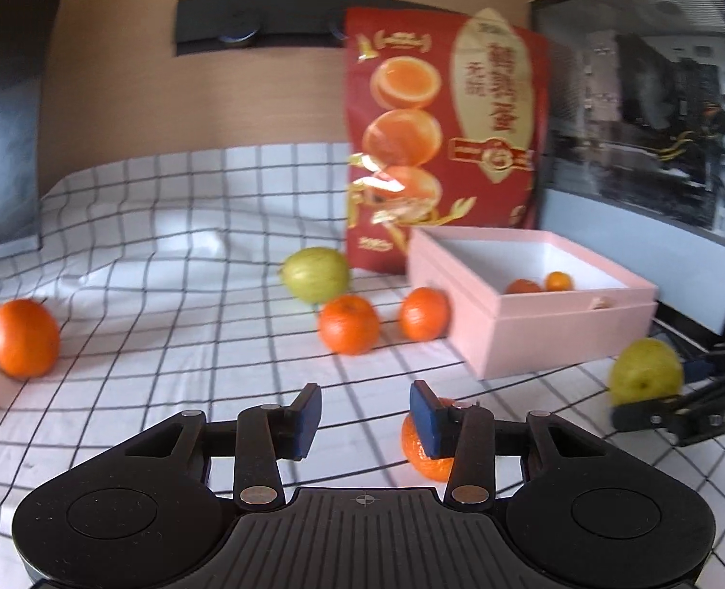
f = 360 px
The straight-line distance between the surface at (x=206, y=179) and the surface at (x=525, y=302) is 404 millimeters.
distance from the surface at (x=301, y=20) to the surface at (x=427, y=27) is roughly 161 millimeters
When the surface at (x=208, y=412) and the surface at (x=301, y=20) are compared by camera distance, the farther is the surface at (x=301, y=20).
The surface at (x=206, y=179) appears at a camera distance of 425 millimeters.
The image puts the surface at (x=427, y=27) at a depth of 347 millimeters.
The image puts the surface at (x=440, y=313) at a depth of 281 millimeters.
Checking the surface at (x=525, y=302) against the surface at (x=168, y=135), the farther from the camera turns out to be the surface at (x=168, y=135).
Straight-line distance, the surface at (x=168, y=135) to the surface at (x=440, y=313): 403 millimeters.
